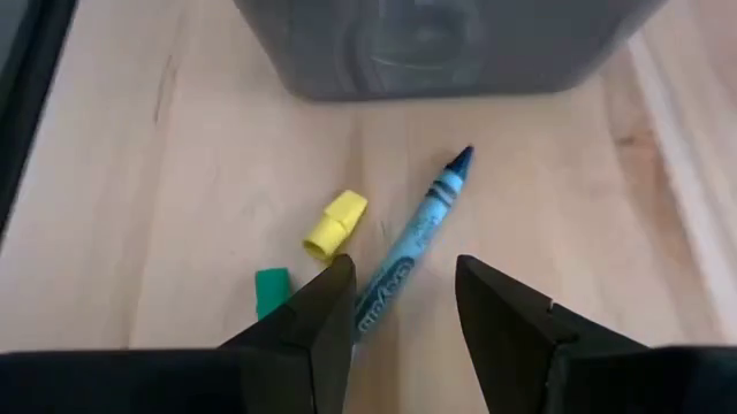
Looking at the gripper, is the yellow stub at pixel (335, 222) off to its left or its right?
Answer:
left
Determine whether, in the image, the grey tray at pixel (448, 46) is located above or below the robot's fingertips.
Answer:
above
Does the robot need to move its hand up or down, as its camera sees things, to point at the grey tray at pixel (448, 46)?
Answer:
up
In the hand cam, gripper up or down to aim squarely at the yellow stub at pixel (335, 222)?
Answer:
up
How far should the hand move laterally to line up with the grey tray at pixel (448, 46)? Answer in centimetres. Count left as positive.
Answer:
-1.1
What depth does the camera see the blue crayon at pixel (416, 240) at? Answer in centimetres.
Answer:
11.4
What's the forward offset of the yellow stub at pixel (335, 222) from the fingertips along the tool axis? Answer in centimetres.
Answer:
0.9
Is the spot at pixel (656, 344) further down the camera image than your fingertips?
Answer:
yes
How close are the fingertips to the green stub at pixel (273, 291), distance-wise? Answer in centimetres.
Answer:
4.1
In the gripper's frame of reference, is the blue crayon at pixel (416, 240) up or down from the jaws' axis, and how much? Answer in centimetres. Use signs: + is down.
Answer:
-0.6
